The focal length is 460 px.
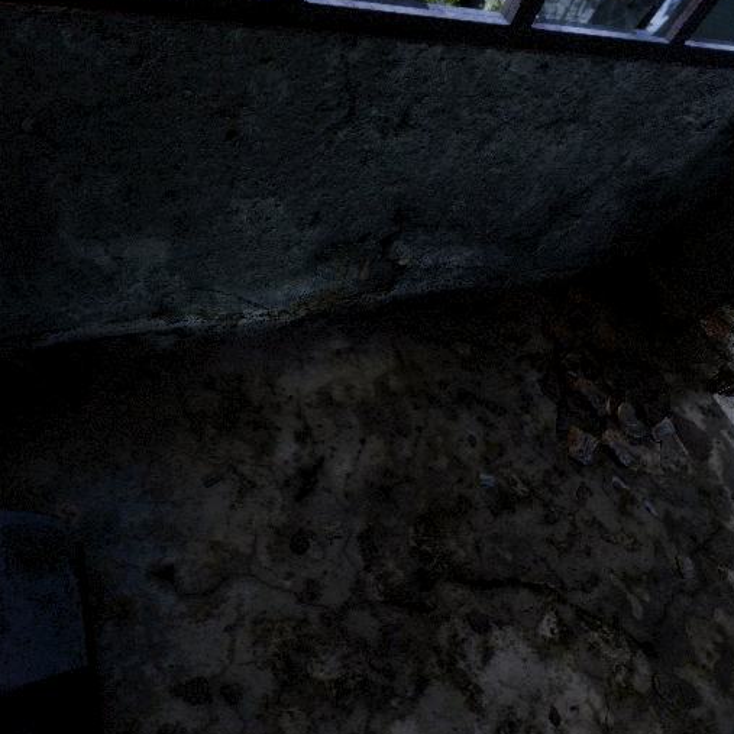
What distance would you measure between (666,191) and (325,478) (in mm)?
4321

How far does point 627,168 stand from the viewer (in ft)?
13.3

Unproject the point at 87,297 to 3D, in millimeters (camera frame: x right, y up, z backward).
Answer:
(-1894, 469, -3109)

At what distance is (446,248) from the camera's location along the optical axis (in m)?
4.14

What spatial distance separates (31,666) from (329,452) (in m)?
2.48

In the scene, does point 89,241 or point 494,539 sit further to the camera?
point 494,539

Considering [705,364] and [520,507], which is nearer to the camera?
[520,507]

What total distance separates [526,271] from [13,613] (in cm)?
496

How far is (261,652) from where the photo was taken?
10.2ft

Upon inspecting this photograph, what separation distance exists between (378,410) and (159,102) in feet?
9.43

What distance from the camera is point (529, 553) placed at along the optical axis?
13.1ft

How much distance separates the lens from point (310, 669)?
124 inches

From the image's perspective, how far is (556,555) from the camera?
405 cm

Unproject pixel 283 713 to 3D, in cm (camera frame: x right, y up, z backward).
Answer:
(-55, -226, -299)

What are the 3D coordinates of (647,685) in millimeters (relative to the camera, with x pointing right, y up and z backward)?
(2240, -2545, -3711)

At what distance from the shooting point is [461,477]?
4.17 metres

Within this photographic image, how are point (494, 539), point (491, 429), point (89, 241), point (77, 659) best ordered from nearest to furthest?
point (77, 659), point (89, 241), point (494, 539), point (491, 429)

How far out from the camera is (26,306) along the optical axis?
2983 millimetres

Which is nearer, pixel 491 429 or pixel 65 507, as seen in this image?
pixel 65 507

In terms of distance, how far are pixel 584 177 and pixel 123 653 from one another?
492 cm

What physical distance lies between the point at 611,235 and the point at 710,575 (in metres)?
3.48

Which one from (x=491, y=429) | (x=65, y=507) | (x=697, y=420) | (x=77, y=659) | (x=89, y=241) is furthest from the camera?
(x=697, y=420)

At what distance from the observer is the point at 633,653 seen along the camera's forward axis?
3.81 m
